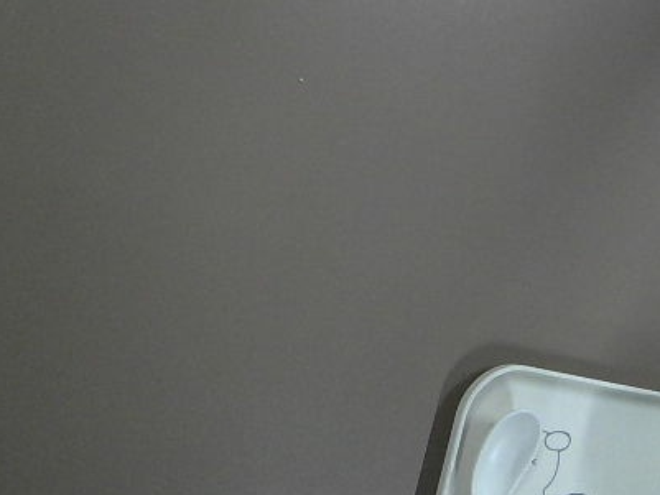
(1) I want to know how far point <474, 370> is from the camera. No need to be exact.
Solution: 428 millimetres
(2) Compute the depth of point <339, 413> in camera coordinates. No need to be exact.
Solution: 400 millimetres
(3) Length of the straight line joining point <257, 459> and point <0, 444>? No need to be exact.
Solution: 115 millimetres
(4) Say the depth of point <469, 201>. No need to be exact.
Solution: 415 millimetres
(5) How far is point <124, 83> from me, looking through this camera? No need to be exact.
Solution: 343 millimetres
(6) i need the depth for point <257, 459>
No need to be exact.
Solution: 386 millimetres
